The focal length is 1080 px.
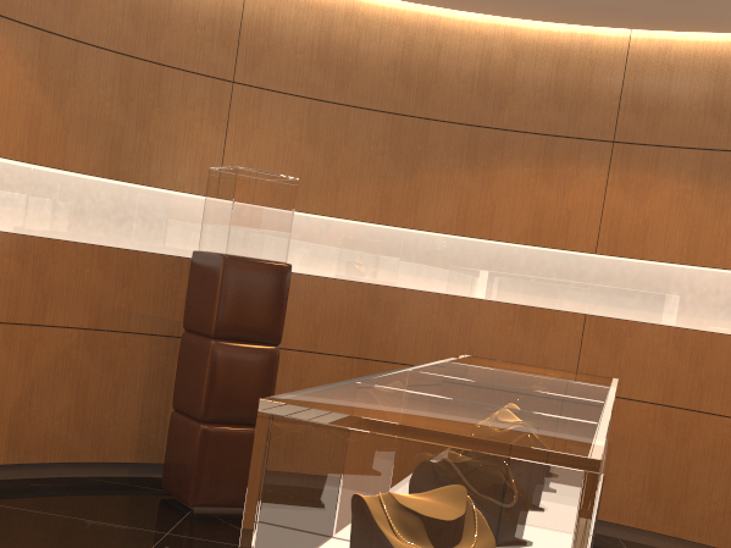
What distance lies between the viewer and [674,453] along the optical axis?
23.2ft

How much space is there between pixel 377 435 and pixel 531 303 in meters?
5.64

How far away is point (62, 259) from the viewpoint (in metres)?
6.34

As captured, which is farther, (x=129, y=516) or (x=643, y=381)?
(x=643, y=381)

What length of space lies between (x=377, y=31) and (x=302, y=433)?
5.77 m

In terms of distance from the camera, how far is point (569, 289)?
7.36 metres

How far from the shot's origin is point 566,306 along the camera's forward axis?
735cm

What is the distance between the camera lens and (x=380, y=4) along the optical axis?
289 inches

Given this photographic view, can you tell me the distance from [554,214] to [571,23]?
1.24 meters

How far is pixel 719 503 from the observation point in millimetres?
6896

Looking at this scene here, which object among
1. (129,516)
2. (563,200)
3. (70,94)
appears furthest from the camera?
(563,200)

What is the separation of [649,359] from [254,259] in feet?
9.02

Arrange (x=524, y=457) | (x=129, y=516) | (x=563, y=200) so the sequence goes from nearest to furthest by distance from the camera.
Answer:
(x=524, y=457)
(x=129, y=516)
(x=563, y=200)

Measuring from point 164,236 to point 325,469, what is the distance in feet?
16.7

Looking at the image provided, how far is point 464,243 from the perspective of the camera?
7440 mm

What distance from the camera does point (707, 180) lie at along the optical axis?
280 inches

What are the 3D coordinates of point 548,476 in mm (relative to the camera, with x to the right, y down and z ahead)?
(304, 337, 1800)

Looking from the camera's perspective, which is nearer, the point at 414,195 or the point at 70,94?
the point at 70,94

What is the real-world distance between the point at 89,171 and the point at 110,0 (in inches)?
39.6

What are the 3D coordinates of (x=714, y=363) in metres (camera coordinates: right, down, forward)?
(2.22, 0.57, 6.99)

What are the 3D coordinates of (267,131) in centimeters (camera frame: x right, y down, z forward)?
(-64, -93, 712)

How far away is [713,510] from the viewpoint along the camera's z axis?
272 inches

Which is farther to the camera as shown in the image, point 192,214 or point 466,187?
point 466,187
